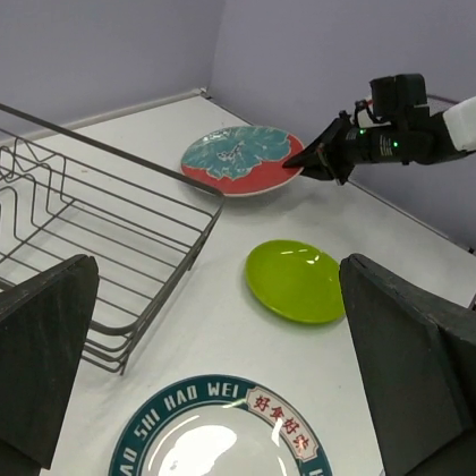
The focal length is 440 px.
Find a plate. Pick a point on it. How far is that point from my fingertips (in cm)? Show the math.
Where the fingertips would meet: at (218, 258), depth ≈ 14.9 cm
Plate: at (207, 425), depth ≈ 43.8 cm
Ahead = object depth - fingertip depth = 43.8 - 14.9 = 28.9 cm
Right of the fingertips ≈ -2.2 cm
Down from the fingertips ≈ 19.7 cm
Total distance = √(ahead² + right² + down²) = √(28.9² + (-2.2)² + 19.7²) = 35.0 cm
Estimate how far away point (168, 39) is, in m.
0.920
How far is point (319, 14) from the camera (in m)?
0.865
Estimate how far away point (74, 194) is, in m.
0.666
